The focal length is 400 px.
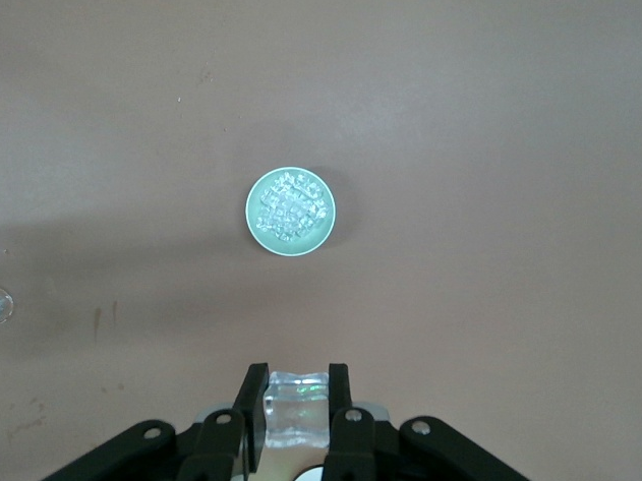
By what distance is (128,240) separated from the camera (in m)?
0.65

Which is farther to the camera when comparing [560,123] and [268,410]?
[560,123]

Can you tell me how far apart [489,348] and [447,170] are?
12.74 inches

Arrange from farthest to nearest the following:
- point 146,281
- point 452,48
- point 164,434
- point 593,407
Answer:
point 593,407 > point 146,281 > point 452,48 > point 164,434

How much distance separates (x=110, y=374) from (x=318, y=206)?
0.48 metres

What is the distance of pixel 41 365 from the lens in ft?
2.26

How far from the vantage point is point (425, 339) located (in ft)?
2.25

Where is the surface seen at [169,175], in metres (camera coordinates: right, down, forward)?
(-0.241, -0.104, 0.627)

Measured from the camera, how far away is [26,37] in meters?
0.59

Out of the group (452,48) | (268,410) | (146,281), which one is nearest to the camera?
(268,410)

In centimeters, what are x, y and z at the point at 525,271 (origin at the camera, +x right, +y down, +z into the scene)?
(34.7, 5.2, 66.1)

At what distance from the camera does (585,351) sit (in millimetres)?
691

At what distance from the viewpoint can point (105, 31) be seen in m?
0.58

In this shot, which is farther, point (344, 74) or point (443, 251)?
point (443, 251)

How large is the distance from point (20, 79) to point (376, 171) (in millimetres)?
562

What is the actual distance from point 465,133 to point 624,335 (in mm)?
461

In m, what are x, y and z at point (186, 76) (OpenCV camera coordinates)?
(-0.204, -0.250, 0.598)

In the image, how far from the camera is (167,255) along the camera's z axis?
0.65 metres

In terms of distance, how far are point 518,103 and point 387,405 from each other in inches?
21.92

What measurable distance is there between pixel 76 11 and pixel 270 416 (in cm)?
68.2

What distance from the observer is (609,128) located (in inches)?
24.24

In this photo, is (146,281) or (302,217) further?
(146,281)

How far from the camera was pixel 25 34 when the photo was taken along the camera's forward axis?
585 millimetres
